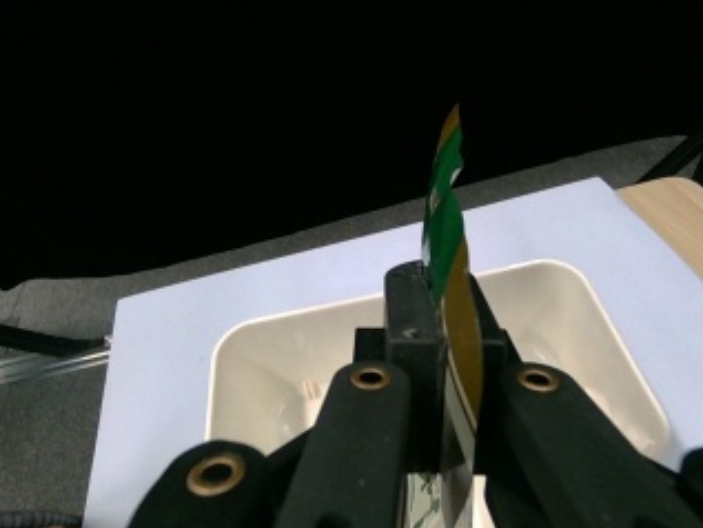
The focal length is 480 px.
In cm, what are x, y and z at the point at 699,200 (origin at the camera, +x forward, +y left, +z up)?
(47.1, -35.5, 6.4)

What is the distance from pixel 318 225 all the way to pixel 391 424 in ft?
3.850

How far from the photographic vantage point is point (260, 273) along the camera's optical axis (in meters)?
0.467

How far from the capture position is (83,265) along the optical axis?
4.067ft

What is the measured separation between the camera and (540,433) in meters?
0.059

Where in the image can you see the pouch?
(451,273)

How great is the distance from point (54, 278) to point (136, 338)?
101.5 cm

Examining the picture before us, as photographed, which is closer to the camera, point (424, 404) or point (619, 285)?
point (424, 404)

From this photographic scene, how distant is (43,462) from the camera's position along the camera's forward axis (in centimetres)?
113.3

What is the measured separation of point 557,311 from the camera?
32.3 cm

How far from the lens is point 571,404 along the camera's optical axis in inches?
2.48

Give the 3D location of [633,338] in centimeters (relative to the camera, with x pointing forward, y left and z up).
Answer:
(35.9, -21.7, -5.7)

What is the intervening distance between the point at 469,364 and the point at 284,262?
410mm

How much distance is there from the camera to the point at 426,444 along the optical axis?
0.079 meters

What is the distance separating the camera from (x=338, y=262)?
46.2 cm

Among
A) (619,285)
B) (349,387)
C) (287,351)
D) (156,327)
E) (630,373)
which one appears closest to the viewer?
(349,387)

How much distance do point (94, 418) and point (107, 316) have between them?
11.98 inches

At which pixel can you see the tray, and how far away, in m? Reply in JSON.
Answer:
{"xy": [597, 331], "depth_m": 0.284}

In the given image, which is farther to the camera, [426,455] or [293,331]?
[293,331]
